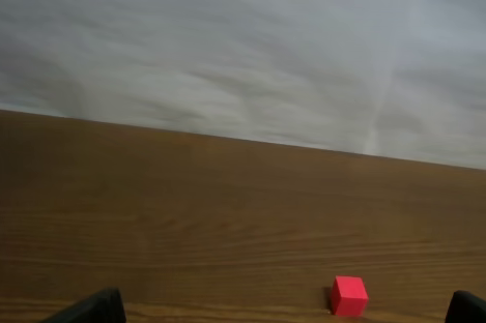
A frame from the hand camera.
Depth estimate for the red cube, please. A rough figure will do.
12 in.
For the red cube, is its width over 3 in?
No.
